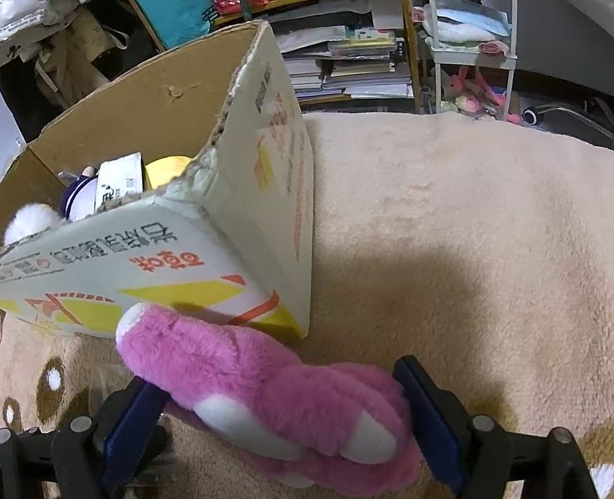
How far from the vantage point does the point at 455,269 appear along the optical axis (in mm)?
158

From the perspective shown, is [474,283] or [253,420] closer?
[253,420]

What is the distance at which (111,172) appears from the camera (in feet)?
0.353

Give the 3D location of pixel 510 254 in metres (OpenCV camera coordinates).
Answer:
(0.118, 0.000, 0.153)

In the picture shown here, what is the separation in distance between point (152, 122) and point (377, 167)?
0.545 feet

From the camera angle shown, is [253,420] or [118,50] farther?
[118,50]

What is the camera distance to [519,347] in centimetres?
12.6

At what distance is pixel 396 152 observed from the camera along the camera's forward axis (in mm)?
216

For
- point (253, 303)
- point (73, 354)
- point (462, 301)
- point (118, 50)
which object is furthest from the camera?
point (118, 50)

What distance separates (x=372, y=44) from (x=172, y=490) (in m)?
0.919

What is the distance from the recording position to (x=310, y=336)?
6.19 inches

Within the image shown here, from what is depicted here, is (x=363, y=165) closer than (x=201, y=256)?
No

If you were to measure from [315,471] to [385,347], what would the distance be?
2.98 inches

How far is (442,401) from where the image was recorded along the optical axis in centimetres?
8.0

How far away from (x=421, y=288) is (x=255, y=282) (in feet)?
0.312

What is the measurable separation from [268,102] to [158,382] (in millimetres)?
114

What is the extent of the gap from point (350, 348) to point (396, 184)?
111 millimetres

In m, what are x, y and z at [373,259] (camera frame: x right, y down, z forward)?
(0.037, 0.005, 0.174)

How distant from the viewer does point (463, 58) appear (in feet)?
1.710

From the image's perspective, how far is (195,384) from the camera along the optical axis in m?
0.083

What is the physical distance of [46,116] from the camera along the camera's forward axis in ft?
2.098

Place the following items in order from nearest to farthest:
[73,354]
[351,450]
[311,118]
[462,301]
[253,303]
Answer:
[351,450] < [253,303] < [462,301] < [73,354] < [311,118]

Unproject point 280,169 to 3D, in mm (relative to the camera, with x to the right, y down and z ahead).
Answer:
(-11, -34, 131)
